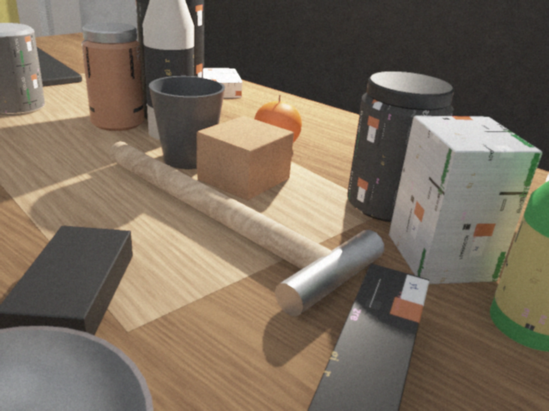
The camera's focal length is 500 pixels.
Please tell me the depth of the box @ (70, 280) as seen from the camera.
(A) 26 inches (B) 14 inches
B
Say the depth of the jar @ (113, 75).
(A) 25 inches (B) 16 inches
A
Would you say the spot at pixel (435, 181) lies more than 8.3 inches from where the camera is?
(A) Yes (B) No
A
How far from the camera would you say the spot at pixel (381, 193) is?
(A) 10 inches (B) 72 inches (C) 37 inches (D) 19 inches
D
